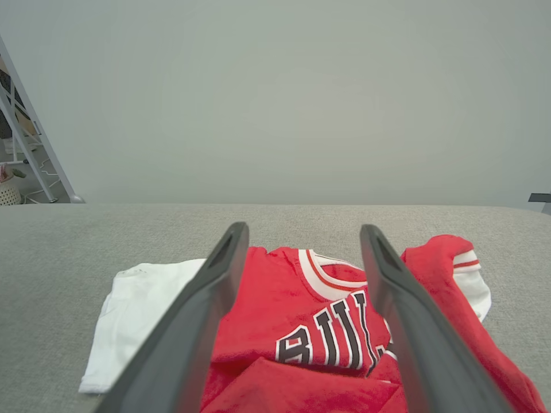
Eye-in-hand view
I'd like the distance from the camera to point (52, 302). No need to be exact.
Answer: 29 cm
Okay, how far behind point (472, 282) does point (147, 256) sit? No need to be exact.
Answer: 11 cm
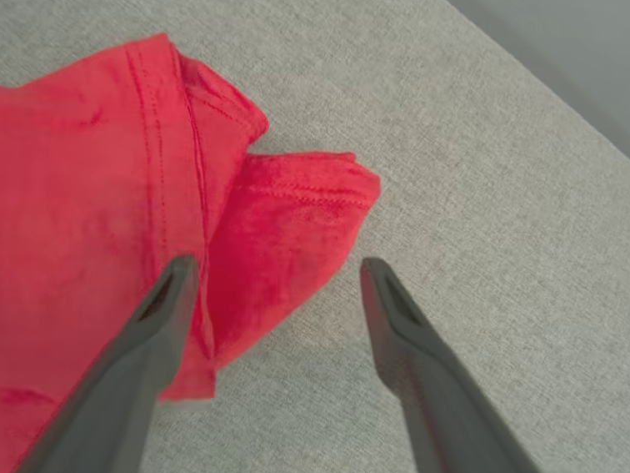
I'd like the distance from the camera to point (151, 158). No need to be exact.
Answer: 14 cm
